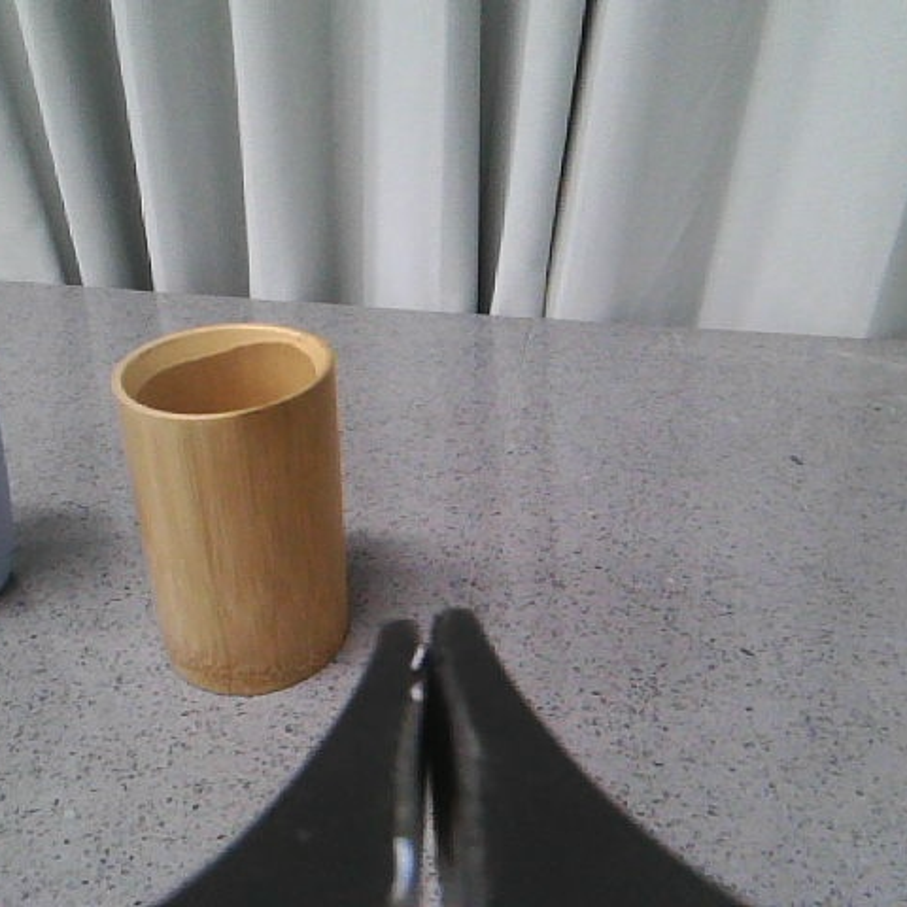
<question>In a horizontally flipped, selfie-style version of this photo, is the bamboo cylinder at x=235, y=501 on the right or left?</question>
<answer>Right.</answer>
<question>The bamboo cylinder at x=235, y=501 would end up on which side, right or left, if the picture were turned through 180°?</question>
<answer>Right.</answer>
